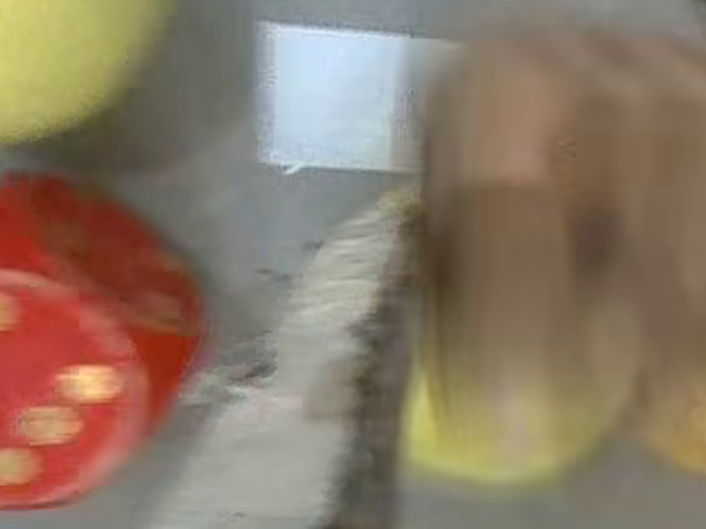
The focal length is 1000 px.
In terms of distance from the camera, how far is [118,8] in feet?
0.646

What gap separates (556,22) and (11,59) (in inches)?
4.62

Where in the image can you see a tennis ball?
[498, 425]

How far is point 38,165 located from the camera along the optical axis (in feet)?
0.809

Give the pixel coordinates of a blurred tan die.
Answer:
[622, 162]

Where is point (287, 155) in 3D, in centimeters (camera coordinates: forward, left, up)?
(24.3, 1.4, 2.5)

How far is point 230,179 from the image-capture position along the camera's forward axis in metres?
0.245

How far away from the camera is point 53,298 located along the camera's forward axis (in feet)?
0.654

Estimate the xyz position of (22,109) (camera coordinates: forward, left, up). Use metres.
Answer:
(0.196, 0.057, 0.027)

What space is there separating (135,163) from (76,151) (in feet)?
0.041

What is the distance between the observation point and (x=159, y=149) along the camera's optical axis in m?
0.243

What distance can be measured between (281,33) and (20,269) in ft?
0.259

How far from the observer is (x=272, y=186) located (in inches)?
9.64

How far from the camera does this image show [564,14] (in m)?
0.236

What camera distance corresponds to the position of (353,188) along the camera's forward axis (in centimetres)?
24.3

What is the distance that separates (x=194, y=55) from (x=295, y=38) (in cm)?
2.2
